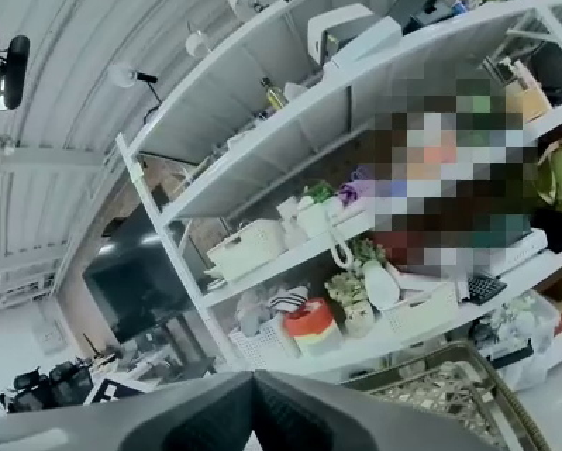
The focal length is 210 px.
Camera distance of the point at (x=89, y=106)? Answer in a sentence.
Along the camera's viewing axis, the point at (x=89, y=106) is 1291 millimeters out.
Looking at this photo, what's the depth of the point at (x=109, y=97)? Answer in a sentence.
The distance between the lens and the point at (x=109, y=97) is 1370 millimeters.
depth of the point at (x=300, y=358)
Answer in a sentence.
By my estimate, the point at (x=300, y=358) is 745 millimeters from the camera.
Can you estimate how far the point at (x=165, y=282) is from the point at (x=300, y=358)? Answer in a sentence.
The distance from the point at (x=300, y=358) to the point at (x=165, y=282) is 842 millimeters.
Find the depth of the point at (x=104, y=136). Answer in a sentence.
The point at (x=104, y=136) lies at roughly 1652 millimeters from the camera.
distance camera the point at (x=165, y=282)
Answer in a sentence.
The point at (x=165, y=282) lies at roughly 1068 millimeters from the camera.
